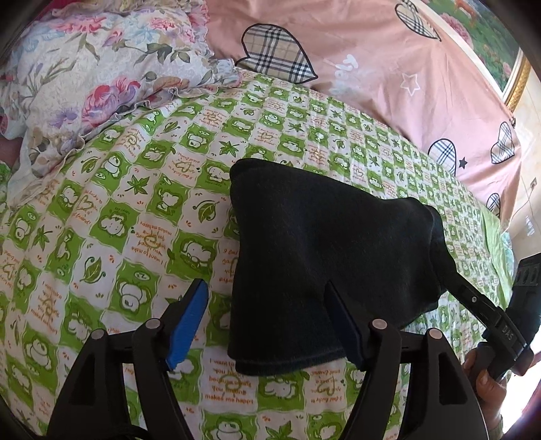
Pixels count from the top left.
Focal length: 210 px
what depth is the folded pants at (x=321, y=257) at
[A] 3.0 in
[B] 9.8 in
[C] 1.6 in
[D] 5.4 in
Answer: D
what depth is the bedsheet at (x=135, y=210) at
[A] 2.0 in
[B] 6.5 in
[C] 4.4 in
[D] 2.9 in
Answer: B
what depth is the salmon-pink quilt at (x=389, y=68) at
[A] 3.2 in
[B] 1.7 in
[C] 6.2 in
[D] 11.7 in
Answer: D
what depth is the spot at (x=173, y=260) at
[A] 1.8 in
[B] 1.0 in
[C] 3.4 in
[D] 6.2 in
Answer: D
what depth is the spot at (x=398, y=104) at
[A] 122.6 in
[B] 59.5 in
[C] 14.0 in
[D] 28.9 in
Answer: C
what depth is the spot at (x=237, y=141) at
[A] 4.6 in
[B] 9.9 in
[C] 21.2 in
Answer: B
